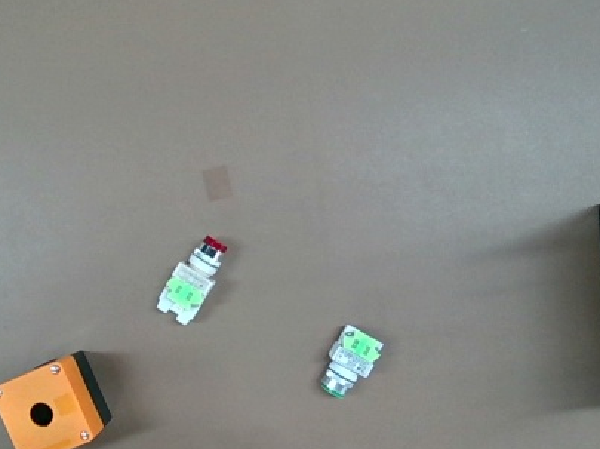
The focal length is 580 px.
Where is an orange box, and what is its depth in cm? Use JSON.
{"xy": [54, 409], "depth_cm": 50.5}
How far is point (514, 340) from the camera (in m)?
0.538
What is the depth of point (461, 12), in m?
0.517
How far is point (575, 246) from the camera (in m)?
0.527
